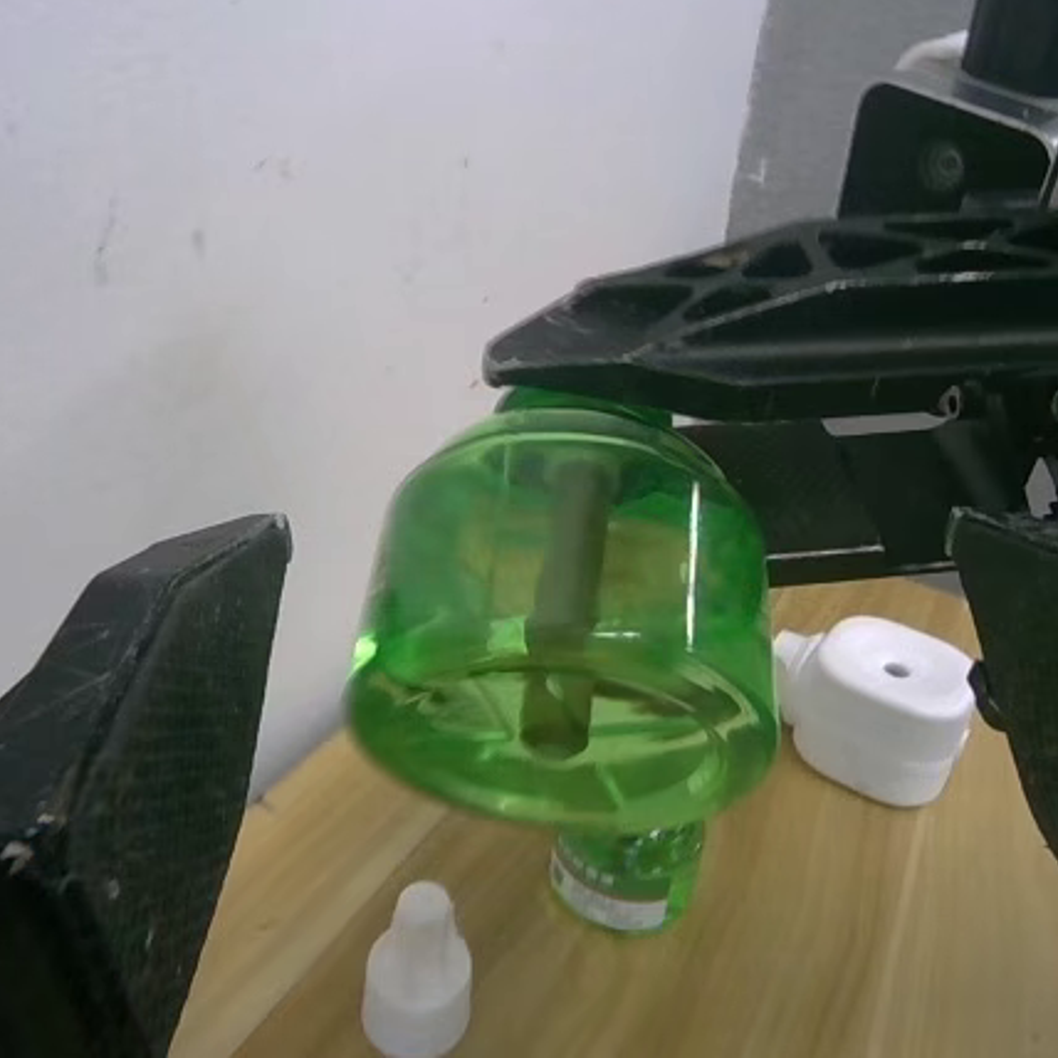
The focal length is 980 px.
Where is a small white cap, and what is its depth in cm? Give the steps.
Position in the image: (416, 997)
Endpoints: (367, 969), (470, 969)
Apparent size = 470 - 367 = 103 px
Real size ≈ 2.6 cm
Distance from the camera = focal length × real size / apparent size = 980 × 2.6 / 103 = 24.7 cm
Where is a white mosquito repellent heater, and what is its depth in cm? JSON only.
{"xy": [878, 705], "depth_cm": 33.9}
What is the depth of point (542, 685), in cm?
9.8
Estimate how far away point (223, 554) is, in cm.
8.6
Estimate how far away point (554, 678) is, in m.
0.097
